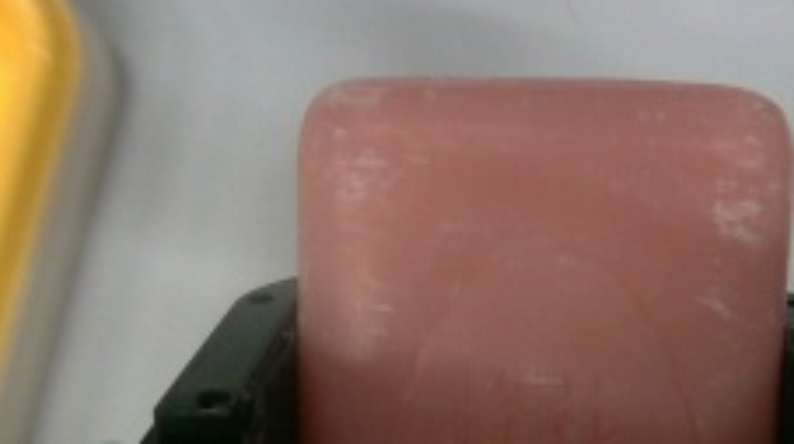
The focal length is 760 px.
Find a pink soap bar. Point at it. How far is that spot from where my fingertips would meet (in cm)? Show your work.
Where the fingertips would meet: at (503, 344), depth ≈ 11.2 cm
Pink soap bar: at (543, 222), depth ≈ 7.6 cm
Forward = object depth - fingertip depth = 7.6 - 11.2 = -3.6 cm
Right of the fingertips ≈ 0.1 cm
Down from the fingertips ≈ -1.4 cm
Total distance = √(forward² + right² + down²) = √((-3.6)² + 0.1² + (-1.4)²) = 3.9 cm
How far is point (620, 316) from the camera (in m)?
0.08
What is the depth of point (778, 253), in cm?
7.7
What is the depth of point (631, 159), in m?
0.07
